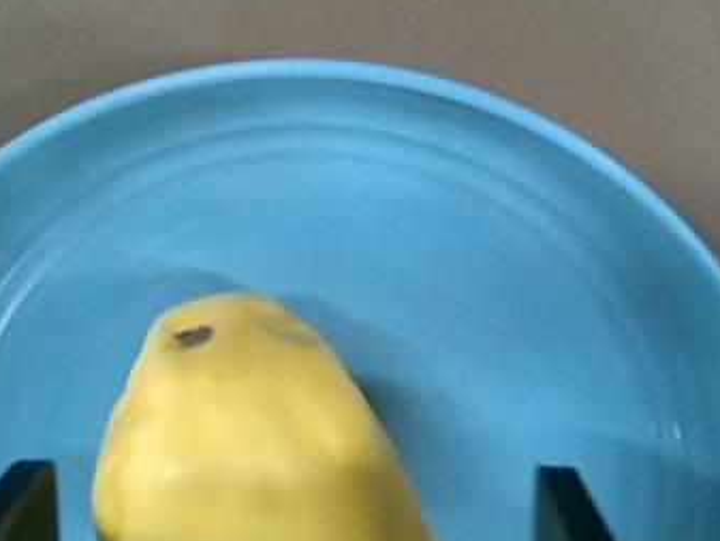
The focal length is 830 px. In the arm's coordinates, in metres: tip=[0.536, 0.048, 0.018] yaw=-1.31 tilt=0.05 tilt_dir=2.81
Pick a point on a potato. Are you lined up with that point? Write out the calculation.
Potato: at (263, 501)
Going straight down, the gripper lands at: (303, 486)
Gap right in the image ≈ -0.003 m
Gap up in the image ≈ 0.016 m
Image right, in the arm's axes = (cos(yaw), sin(yaw)) = (cos(-1.31), sin(-1.31)) = (0.258, -0.966)
Image up, in the arm's axes = (-sin(yaw), cos(yaw)) = (0.966, 0.258)
Move = gap right * image right + gap up * image up = -0.003 * (0.258, -0.966) + 0.016 * (0.966, 0.258) = (0.015, 0.007) m
New position = tip + move = (0.536, 0.048) + (0.015, 0.007) = (0.551, 0.055) m
Length of the move = sqrt(0.015^2 + 0.007^2) = 0.017 m
Lined up (within 0.02 m)? 0.017 < 0.02, so yes
